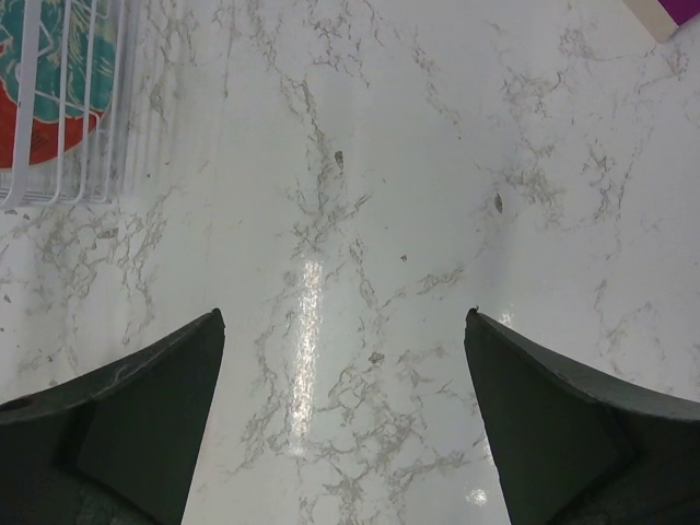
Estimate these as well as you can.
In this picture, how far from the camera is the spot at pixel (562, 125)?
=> Approximately 30.2 cm.
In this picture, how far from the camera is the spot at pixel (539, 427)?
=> Approximately 9.2 cm.
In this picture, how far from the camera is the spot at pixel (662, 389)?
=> Approximately 28.9 cm.
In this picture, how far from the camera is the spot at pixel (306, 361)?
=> Approximately 35.8 cm.
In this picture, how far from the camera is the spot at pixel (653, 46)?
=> Approximately 28.6 cm.
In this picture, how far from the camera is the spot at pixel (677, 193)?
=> Approximately 28.4 cm.
